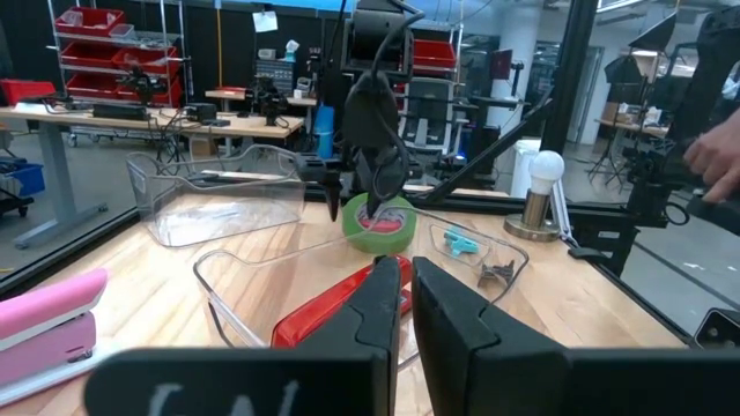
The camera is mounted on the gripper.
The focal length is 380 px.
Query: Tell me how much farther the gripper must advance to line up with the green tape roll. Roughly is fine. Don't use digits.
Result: three hundred ninety-nine millimetres
